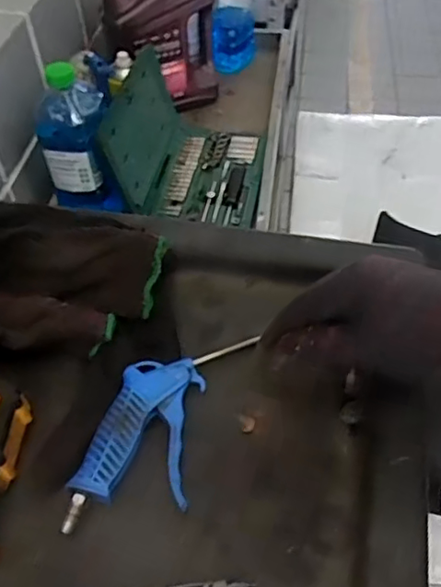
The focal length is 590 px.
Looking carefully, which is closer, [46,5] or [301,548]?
[301,548]

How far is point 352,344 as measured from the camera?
390mm

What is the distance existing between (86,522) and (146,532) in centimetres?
4.4

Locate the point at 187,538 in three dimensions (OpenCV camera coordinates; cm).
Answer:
(-2.4, 17.6, 42.3)

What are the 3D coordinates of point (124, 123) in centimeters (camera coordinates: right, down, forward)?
(-15.3, -27.1, 94.0)

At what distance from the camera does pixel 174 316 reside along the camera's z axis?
0.54 meters

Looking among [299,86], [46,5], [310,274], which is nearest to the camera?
[310,274]

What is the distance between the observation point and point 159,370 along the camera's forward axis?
489mm

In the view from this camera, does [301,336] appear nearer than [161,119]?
Yes

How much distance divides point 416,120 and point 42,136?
184.0cm

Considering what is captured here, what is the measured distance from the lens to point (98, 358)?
0.50 m

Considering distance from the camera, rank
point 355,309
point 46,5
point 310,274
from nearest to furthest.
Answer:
point 355,309
point 310,274
point 46,5

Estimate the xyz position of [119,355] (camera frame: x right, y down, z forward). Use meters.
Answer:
(-0.087, 0.053, 0.506)

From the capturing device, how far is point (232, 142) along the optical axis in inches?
42.87

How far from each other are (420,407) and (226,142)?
2.451 ft

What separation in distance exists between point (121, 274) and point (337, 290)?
200mm

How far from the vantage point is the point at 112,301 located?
51.6 cm

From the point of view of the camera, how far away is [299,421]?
0.47 metres

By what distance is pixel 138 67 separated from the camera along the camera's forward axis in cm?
98.6

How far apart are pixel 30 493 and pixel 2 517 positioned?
0.081ft

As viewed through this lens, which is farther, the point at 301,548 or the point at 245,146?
the point at 245,146

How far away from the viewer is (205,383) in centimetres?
48.3

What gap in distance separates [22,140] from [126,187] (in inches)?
6.54
